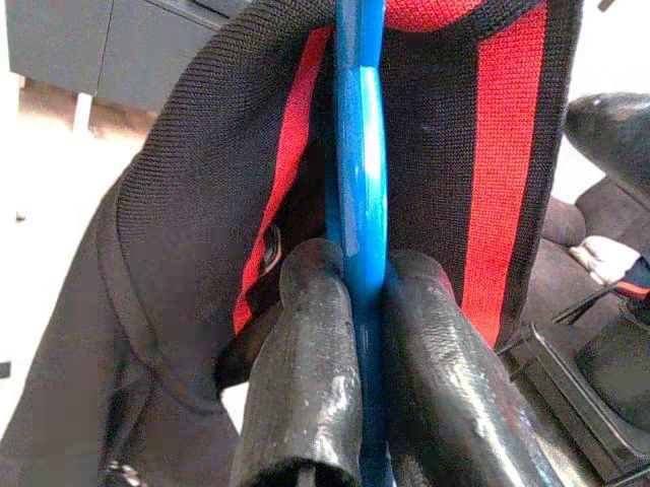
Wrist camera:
3D distance between pixel x=468, y=357 and pixel x=178, y=318: 4.7 in
closer to viewer pixel x=178, y=318 vs pixel x=344, y=300: Pixel x=344, y=300
pixel x=182, y=93 observed depth: 3.8 in
pixel x=468, y=357 depth estimate: 2.3 in
which nearer pixel x=362, y=79 or pixel x=529, y=209: Pixel x=362, y=79
depth of pixel x=438, y=294: 2.8 in
